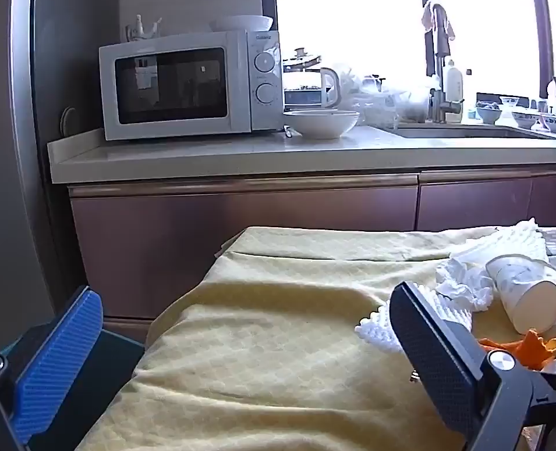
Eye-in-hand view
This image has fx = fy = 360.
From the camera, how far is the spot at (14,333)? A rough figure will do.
roughly 65 cm
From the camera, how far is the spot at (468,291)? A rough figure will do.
roughly 29 cm
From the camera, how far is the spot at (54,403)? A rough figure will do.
roughly 7 cm
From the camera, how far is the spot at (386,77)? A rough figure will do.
roughly 117 cm
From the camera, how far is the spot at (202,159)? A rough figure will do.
roughly 64 cm
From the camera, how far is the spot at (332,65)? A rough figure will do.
roughly 109 cm
